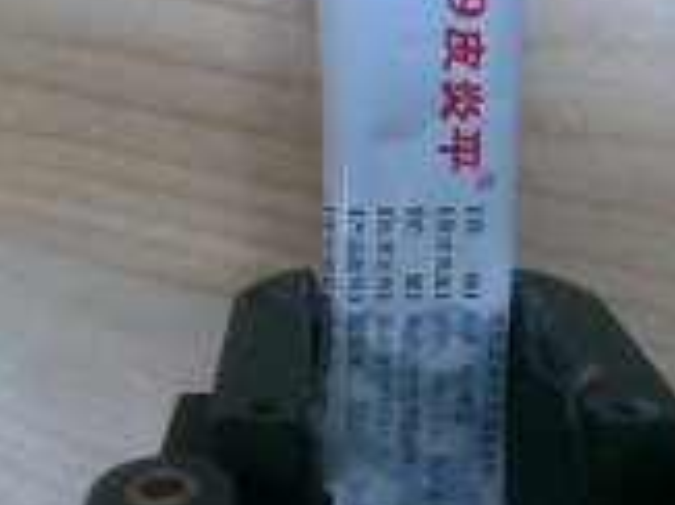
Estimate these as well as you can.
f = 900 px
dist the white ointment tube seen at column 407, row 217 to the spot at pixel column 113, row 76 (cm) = 4.4
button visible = no
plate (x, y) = not found
